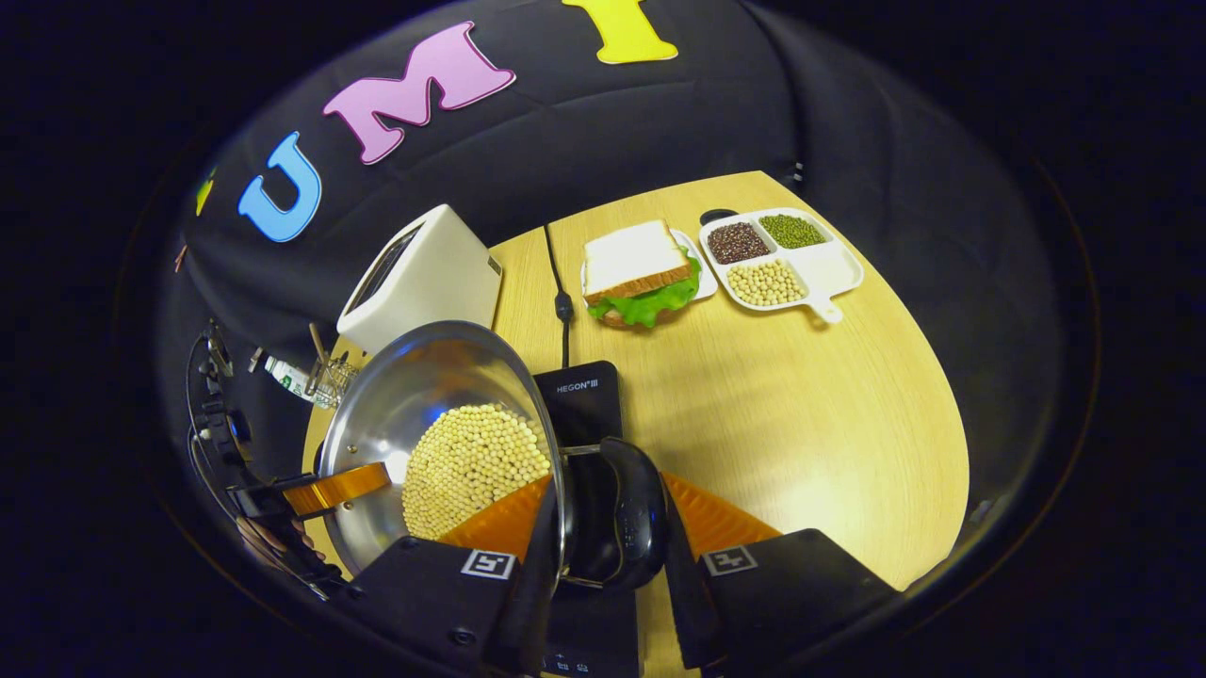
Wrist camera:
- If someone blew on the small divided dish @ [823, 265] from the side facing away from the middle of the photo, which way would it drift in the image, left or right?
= left
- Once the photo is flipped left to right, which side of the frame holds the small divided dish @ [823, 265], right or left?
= left
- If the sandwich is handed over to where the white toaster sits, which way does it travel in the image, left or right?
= left
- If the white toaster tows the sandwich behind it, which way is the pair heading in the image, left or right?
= left
